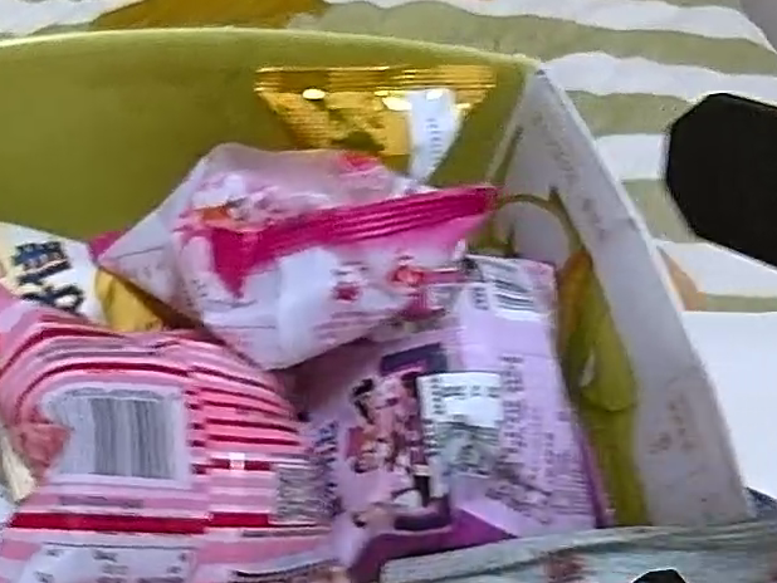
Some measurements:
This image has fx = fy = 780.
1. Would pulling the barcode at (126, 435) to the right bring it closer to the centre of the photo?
yes
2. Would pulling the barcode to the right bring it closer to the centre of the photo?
yes
